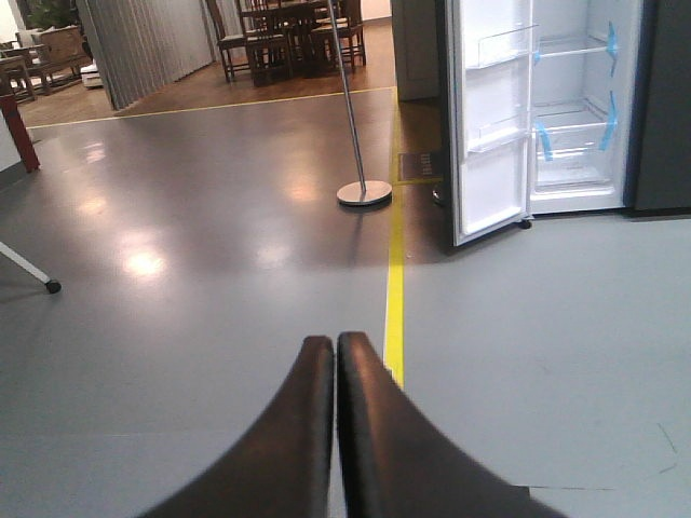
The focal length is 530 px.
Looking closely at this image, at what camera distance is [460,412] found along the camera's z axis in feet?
4.237

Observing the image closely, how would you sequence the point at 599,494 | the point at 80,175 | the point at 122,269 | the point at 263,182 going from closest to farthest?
1. the point at 599,494
2. the point at 122,269
3. the point at 263,182
4. the point at 80,175

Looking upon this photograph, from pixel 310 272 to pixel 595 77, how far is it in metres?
1.375

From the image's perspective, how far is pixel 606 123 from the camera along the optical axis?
197.2 centimetres

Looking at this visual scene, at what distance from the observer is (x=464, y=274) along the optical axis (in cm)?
183.2

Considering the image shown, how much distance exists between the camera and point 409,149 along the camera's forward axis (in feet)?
10.354

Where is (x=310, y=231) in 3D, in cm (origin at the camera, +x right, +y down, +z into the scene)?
(-10.2, -2.8, 233.8)

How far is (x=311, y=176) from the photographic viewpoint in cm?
297.3

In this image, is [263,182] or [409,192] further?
[263,182]

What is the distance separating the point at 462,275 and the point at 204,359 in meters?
0.895

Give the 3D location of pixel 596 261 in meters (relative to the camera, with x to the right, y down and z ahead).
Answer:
(0.875, 0.079, 1.785)

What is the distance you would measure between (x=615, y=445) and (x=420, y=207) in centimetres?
137.8

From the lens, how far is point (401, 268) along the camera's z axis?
1.933 metres

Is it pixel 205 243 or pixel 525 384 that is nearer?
pixel 525 384

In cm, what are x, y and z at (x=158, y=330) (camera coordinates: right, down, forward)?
(-59.1, 31.3, 180.2)

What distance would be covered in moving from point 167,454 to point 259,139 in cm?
282.7

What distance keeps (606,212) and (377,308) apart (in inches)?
40.82

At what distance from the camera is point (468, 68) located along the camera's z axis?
1.630 metres

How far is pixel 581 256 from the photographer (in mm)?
1827

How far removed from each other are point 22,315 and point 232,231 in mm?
893

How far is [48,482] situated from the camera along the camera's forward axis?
1.286 meters

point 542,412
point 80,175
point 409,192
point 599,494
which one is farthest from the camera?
point 80,175
